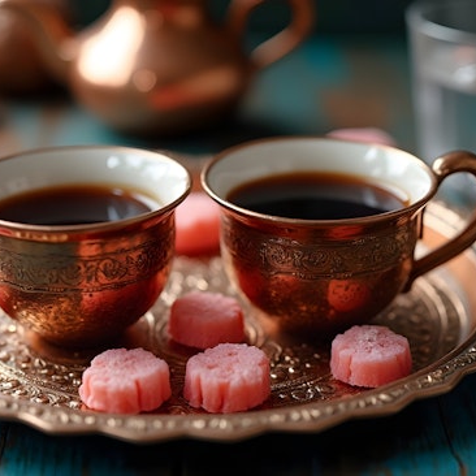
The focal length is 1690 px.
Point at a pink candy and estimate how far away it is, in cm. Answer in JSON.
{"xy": [125, 381], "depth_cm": 47.2}
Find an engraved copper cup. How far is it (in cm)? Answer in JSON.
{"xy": [59, 258], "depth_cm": 48.5}
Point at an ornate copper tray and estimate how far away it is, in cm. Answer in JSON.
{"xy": [302, 373], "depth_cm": 50.3}
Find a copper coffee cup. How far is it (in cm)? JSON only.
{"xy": [334, 249], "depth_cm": 49.6}
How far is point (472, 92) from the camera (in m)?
0.657
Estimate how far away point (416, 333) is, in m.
0.530
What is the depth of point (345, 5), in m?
0.898
